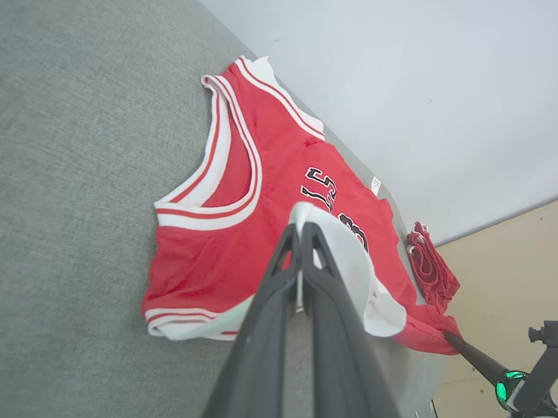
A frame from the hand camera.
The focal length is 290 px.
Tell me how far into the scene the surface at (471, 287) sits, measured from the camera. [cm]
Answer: ~123.7 centimeters.
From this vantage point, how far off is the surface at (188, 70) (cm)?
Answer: ~28.0 centimeters.
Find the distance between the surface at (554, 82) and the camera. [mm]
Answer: ~729 millimeters.
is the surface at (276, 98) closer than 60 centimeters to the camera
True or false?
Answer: True.
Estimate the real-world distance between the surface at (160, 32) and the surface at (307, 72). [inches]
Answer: ~18.0 inches.
